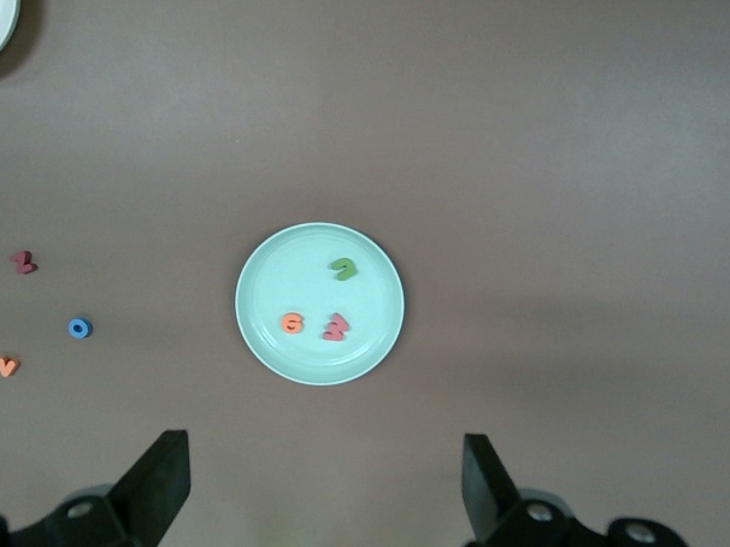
the green plate at (274, 272) camera range: 22.1 inches
the point at (306, 475) camera depth: 24.5 inches
the green plate at (274, 272) to the point at (176, 196) straight line: 5.8 inches
the point at (686, 270) depth estimate: 21.9 inches
camera depth of the point at (675, 395): 23.1 inches
